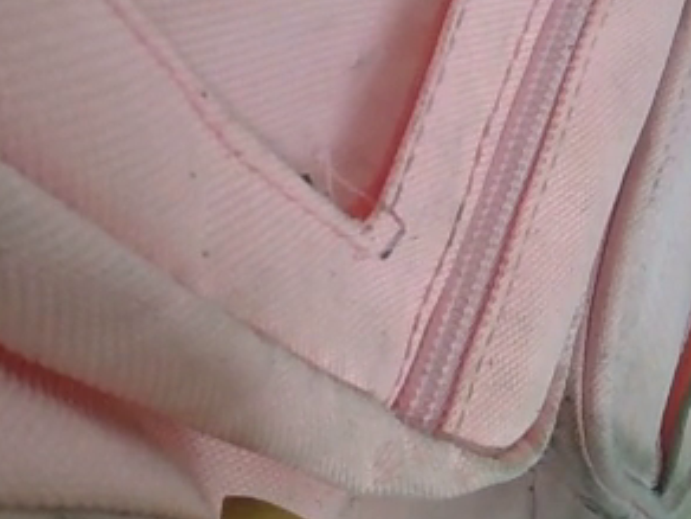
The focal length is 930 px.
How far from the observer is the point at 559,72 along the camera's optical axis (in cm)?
13.9

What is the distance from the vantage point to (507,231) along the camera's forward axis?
13.6cm

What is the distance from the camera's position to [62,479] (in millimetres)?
68

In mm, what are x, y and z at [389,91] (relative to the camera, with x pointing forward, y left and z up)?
(125, -6, 22)

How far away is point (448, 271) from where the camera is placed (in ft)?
0.436

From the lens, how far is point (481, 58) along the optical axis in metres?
0.132

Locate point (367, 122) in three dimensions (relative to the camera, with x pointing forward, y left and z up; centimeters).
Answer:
(12.3, -0.3, 1.8)

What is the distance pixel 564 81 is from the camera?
13.9 cm

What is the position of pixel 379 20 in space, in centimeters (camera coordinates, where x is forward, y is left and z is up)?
(12.2, -0.4, 3.1)

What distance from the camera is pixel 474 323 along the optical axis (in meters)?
0.134

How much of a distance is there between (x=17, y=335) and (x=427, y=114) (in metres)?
0.074

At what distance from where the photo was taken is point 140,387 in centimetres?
8.1

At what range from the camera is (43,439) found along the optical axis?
6.8 cm
